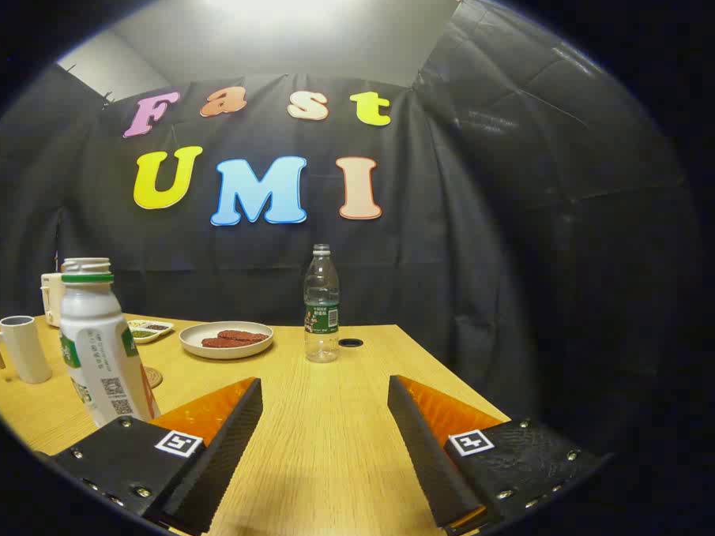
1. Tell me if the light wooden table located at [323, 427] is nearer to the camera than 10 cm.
No.
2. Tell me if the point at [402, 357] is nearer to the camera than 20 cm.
No.
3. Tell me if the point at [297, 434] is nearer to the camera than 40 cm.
Yes.
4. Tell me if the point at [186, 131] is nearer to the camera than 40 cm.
No.
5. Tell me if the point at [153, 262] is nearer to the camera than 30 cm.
No.
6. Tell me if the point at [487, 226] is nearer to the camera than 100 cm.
Yes.
